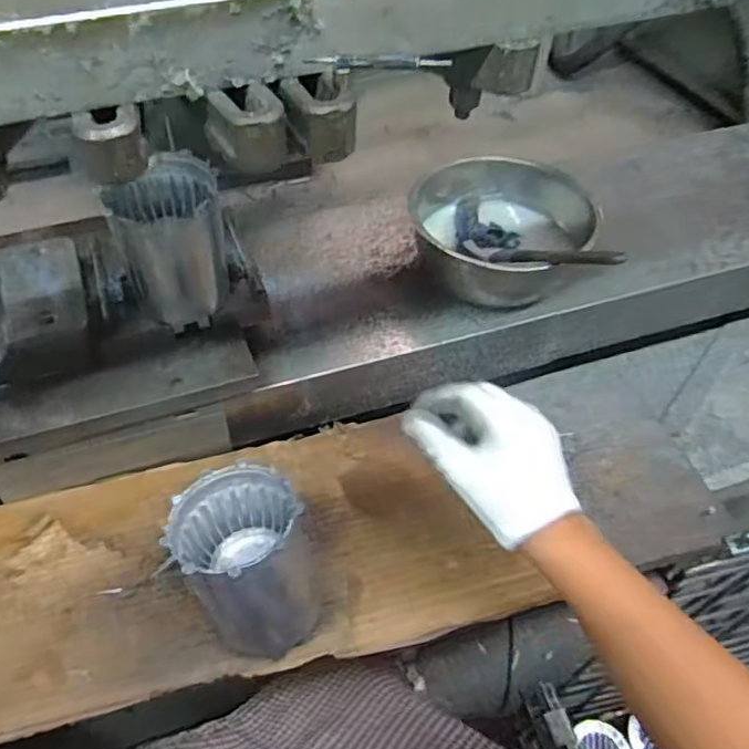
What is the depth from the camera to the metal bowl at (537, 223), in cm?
68.3
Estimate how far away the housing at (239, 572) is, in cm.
48.8
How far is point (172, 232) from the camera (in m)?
0.513
